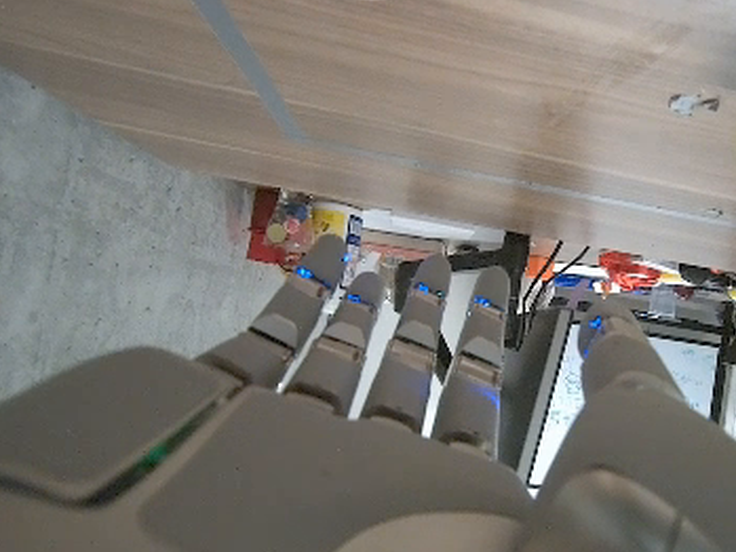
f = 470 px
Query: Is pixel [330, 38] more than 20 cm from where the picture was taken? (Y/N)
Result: Y.
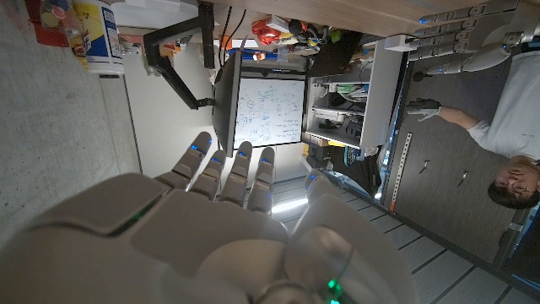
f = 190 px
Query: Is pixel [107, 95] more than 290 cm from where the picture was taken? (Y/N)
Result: N.
